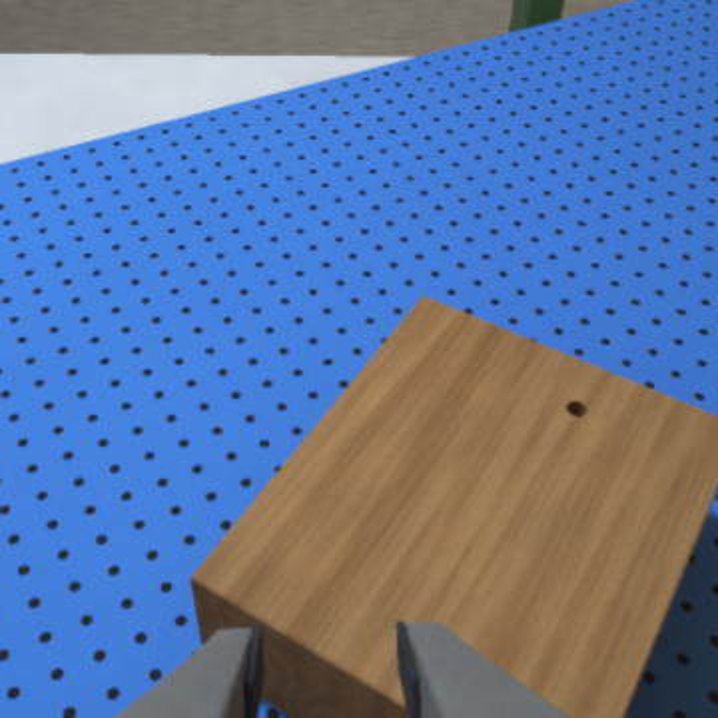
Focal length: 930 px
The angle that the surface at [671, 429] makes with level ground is 0°.
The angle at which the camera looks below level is 46°.
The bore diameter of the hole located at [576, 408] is 4 mm.
